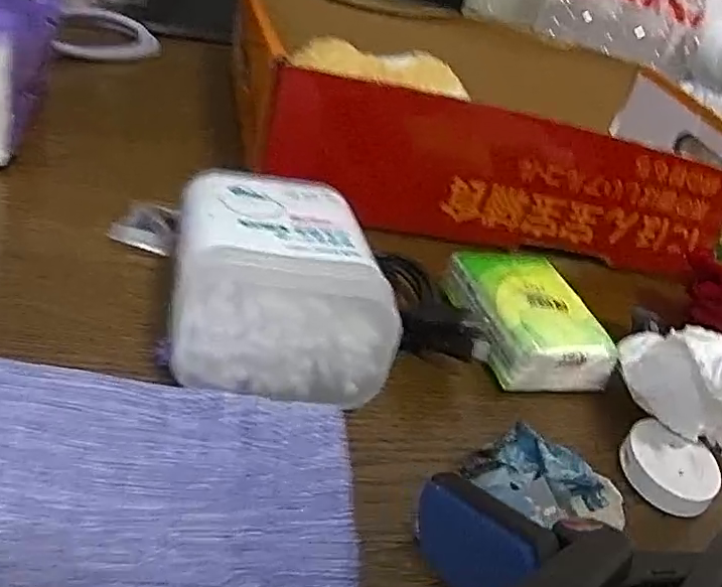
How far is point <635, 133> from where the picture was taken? 57.6 cm
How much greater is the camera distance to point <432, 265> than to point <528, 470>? 12.9 cm
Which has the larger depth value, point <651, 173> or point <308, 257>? Point <651, 173>
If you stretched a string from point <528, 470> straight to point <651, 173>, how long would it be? 20.9 cm
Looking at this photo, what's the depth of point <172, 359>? 21.7 cm
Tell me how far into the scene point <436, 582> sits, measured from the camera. 19.4 cm
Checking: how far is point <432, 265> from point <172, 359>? 15.5 cm
